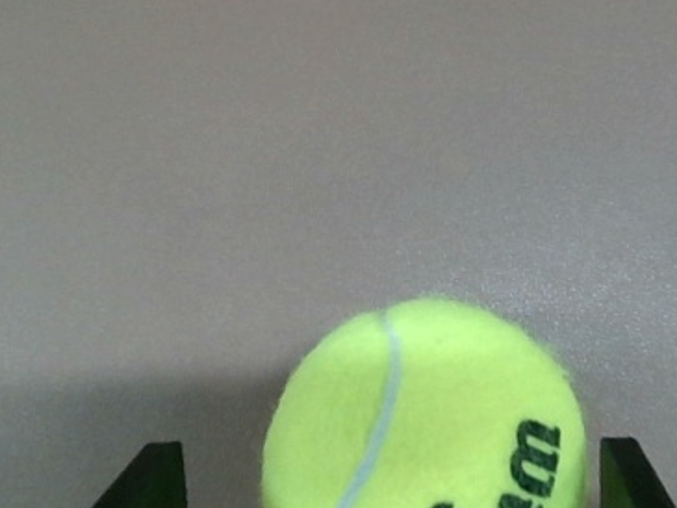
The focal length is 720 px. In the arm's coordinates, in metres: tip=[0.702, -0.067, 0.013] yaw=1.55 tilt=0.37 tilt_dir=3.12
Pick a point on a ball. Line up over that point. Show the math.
Ball: pixel (427, 469)
Going straight down, the gripper lands at: (392, 454)
Error right in the image ≈ 0.009 m
Error up in the image ≈ 0.002 m
Image right, in the arm's axes = (cos(yaw), sin(yaw)) = (cos(1.55), sin(1.55)) = (0.021, 1.000)
Image up, in the arm's axes = (-sin(yaw), cos(yaw)) = (-1.000, 0.021)
Move = error right * image right + error up * image up = 0.009 * (0.021, 1.000) + 0.002 * (-1.000, 0.021) = (-0.002, 0.009) m
New position = tip + move = (0.702, -0.067) + (-0.002, 0.009) = (0.700, -0.058) m
Length of the move = sqrt((-0.002)^2 + 0.009^2) = 0.009 m
Lined up already (within 0.02 m)? 0.009 < 0.02, so yes
